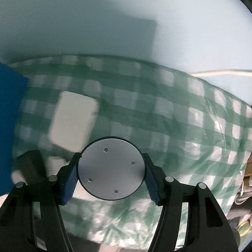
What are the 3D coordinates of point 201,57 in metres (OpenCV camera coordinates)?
(0.120, -0.103, 0.135)

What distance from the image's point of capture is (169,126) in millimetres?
184

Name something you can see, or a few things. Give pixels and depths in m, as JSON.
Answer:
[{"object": "green-and-white checked plastic cloth", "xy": [184, 124], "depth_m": 0.185}, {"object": "blurred white rounded block", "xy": [73, 124], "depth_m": 0.160}]

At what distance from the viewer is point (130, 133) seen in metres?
0.183

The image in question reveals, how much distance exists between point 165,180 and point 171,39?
16.6 centimetres

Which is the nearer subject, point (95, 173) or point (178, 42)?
point (95, 173)

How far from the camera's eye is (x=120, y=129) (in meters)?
0.183

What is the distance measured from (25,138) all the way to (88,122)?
0.490 ft

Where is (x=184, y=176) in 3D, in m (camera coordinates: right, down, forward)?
(0.104, 0.086, 0.177)

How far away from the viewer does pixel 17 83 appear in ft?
0.553

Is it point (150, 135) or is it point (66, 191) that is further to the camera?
point (150, 135)

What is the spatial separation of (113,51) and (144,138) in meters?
0.155

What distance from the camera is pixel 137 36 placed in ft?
0.445

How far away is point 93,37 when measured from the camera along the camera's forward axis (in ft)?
0.473

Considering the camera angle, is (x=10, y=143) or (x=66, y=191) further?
(x=10, y=143)

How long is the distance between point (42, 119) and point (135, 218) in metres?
0.250

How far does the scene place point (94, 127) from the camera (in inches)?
7.21

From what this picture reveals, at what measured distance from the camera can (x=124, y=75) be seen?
19.0 cm
